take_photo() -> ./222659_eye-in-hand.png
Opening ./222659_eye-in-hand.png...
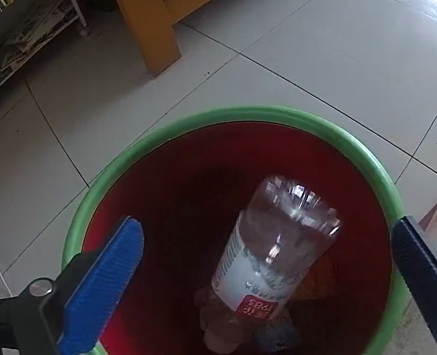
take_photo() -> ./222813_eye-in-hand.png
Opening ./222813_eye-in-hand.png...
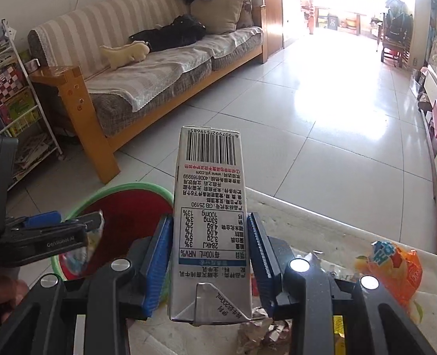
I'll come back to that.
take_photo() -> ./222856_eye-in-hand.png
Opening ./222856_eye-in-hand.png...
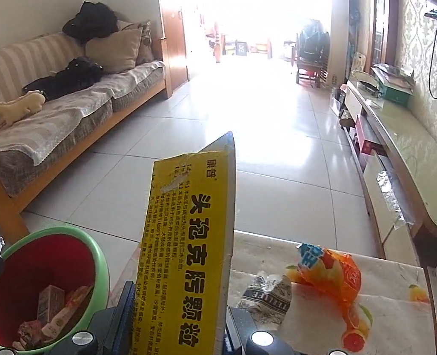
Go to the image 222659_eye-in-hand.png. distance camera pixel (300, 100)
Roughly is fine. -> I'd estimate 33 in.
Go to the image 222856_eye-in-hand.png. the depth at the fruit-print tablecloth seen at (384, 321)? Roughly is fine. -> That's 12 in.
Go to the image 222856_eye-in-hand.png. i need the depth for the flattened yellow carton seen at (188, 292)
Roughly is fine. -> It's about 3 in away.
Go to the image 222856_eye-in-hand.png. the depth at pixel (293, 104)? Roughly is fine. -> It's 92 in away.
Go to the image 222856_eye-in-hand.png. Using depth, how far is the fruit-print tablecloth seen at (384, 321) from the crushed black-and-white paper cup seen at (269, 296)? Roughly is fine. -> My estimate is 8 in.
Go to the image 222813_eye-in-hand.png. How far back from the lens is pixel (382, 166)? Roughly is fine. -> I'd say 42 in.
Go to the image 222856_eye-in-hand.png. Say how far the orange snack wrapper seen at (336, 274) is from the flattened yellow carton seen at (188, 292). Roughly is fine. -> About 12 in apart.
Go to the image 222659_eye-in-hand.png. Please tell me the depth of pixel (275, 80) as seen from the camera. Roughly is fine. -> 35 in.
